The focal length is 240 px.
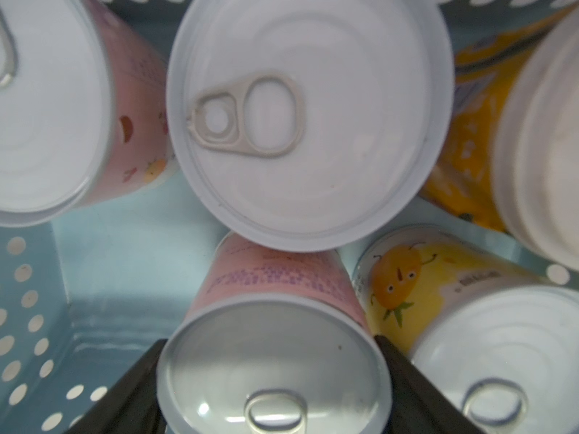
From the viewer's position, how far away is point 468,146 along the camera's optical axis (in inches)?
2.95

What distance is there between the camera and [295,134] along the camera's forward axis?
6.9 centimetres

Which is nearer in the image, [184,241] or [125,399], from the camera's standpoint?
[125,399]

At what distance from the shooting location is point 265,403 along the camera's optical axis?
2.92 inches

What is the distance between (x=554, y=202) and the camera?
6.2 centimetres

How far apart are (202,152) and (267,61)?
0.097 feet

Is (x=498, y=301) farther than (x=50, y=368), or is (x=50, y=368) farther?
(x=50, y=368)

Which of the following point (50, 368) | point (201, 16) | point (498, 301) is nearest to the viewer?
point (201, 16)

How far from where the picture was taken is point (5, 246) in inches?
4.30

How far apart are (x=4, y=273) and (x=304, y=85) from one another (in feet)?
0.536

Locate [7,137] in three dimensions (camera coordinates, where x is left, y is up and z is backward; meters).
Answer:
(0.084, 0.022, -0.065)

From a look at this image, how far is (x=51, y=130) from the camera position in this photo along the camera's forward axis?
0.065 metres

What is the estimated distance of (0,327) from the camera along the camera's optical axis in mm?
109

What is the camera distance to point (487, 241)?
5.74 inches

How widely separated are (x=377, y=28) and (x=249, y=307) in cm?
7.5

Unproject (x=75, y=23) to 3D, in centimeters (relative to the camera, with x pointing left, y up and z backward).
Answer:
(5.6, 4.7, -5.8)

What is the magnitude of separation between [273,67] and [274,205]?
3.6cm

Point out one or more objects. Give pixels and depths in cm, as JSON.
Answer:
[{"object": "pink can", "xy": [271, 361], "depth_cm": 7.2}]
